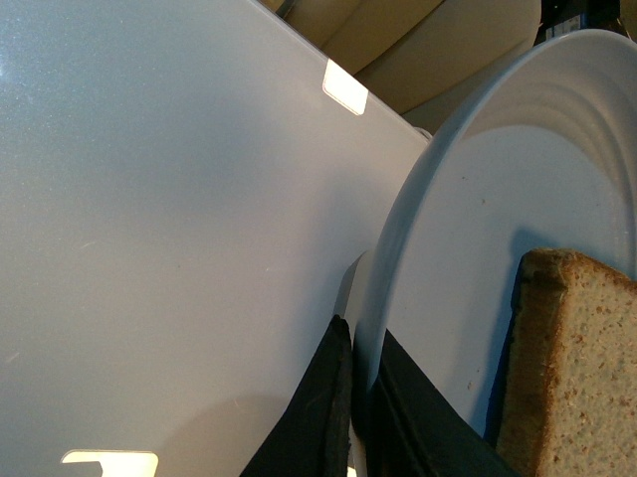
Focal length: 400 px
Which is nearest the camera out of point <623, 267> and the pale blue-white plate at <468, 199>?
the pale blue-white plate at <468, 199>
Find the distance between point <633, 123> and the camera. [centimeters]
16.2cm
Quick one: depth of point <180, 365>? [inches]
14.1in
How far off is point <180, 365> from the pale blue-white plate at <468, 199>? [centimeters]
31.3cm
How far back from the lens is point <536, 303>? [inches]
5.5in
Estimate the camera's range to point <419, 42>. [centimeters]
68.6cm
